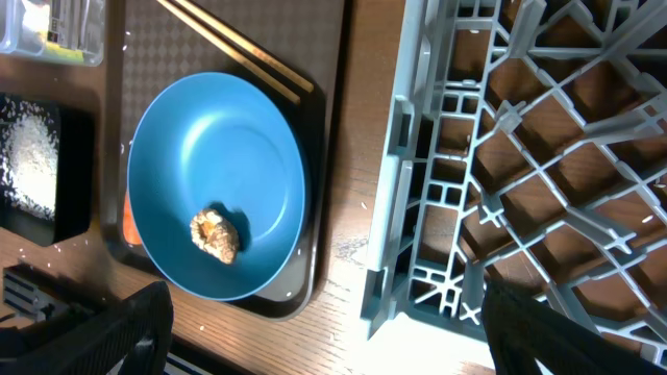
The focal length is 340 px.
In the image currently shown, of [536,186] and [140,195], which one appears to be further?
[140,195]

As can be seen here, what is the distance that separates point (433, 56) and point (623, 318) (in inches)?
8.49

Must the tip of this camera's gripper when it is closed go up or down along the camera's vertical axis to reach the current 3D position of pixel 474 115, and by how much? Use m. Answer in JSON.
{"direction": "up", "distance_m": 0.085}

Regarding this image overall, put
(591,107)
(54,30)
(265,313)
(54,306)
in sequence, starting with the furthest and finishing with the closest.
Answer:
(54,306) > (54,30) > (265,313) > (591,107)

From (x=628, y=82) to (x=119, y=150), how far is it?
1.622 feet

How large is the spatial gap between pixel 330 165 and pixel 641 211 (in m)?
0.222

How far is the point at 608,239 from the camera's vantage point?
0.510 feet

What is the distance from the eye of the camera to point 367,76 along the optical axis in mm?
286

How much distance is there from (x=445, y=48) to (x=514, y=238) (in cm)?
13.9

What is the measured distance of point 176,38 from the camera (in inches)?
14.33

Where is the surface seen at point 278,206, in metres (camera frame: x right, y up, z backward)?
(-0.049, -0.020, -0.323)

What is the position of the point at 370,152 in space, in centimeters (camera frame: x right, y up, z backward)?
(3.4, 2.8, -29.0)

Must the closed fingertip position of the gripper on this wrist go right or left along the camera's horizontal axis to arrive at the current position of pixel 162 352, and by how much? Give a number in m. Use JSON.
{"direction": "left", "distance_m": 0.037}

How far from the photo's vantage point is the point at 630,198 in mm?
218

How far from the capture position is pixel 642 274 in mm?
219

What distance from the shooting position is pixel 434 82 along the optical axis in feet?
0.701

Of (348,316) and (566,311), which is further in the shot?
(348,316)

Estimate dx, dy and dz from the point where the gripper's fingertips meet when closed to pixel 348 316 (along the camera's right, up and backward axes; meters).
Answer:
(0.017, -0.085, -0.214)

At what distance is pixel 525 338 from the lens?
6.5 cm

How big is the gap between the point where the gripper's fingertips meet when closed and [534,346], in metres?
0.050

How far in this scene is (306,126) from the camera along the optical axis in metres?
0.308

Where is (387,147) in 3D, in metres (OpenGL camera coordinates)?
(0.031, 0.021, -0.183)

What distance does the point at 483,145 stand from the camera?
252mm

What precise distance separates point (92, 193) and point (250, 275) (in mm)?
288

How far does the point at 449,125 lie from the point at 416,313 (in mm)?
146

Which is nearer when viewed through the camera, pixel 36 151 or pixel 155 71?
pixel 155 71

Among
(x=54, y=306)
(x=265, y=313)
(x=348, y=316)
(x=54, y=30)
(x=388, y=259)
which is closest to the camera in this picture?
(x=388, y=259)
